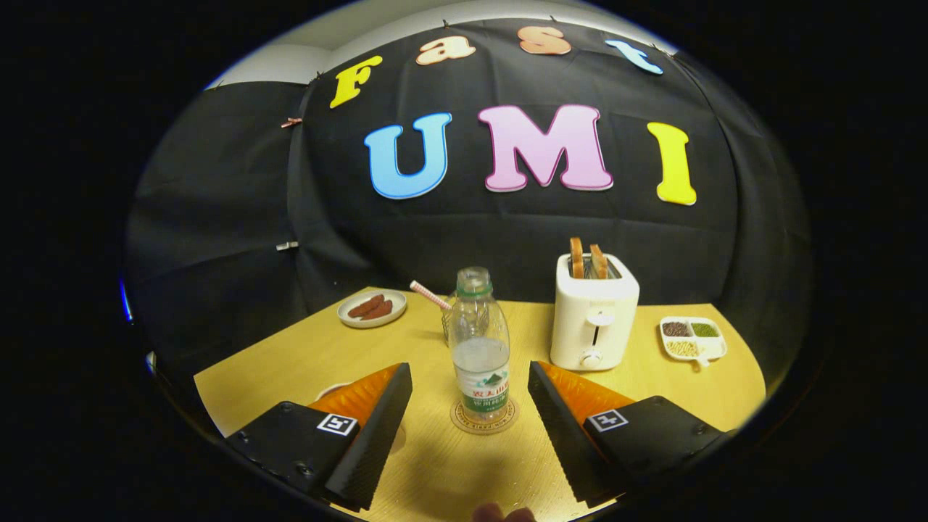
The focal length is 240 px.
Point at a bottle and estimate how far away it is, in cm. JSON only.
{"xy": [478, 330], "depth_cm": 18.5}
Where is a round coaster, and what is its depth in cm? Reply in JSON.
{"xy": [494, 426], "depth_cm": 21.9}
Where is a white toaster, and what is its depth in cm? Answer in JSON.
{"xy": [594, 301], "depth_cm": 26.3}
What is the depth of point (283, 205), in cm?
77.3
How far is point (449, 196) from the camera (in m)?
0.636
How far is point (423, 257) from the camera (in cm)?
73.3
